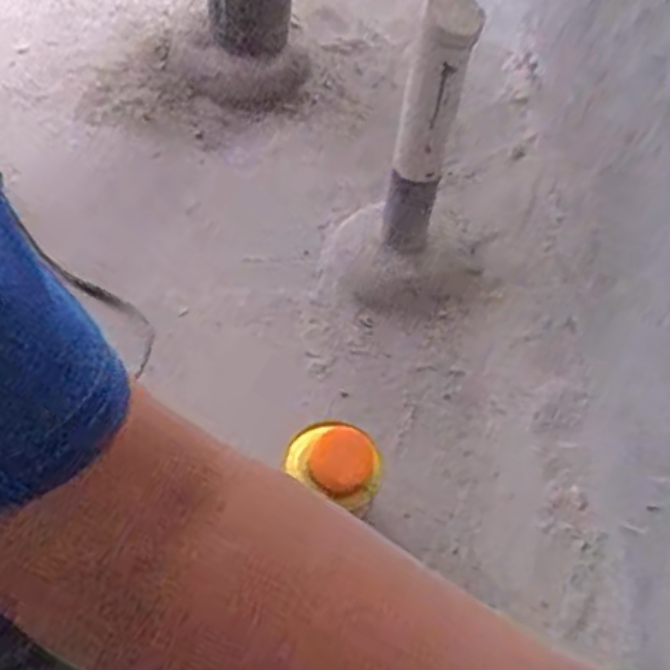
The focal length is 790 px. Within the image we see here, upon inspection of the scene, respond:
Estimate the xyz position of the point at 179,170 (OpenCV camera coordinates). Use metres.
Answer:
(-0.192, -0.203, 0.970)

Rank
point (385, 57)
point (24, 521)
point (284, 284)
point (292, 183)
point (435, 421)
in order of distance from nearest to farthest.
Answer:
point (24, 521) < point (435, 421) < point (284, 284) < point (292, 183) < point (385, 57)

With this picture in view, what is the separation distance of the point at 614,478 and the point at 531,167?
405 mm

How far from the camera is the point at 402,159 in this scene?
780 mm

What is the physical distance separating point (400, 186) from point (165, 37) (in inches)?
19.37

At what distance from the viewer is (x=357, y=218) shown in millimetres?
882

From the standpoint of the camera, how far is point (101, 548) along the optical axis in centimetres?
26.3

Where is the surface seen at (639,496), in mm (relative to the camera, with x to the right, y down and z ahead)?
(234, 124, 616)

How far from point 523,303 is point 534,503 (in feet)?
0.73

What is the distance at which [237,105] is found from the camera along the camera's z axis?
1.04m

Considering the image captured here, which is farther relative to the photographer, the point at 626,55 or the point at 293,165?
the point at 293,165

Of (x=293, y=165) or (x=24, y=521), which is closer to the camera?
(x=24, y=521)

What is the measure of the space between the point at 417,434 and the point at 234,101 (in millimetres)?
533

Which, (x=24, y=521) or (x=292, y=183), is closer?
(x=24, y=521)

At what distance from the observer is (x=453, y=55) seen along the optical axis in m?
0.66

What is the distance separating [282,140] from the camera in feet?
3.28

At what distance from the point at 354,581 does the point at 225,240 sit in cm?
68.4

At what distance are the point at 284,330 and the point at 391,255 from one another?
140mm

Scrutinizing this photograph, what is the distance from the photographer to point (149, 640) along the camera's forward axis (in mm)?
263

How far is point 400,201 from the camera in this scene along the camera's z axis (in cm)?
82.7

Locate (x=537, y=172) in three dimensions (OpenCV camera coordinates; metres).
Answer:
(0.232, -0.187, 0.910)

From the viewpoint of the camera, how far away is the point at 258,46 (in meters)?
1.04

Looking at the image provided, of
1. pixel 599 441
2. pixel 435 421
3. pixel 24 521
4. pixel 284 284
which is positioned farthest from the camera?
pixel 284 284
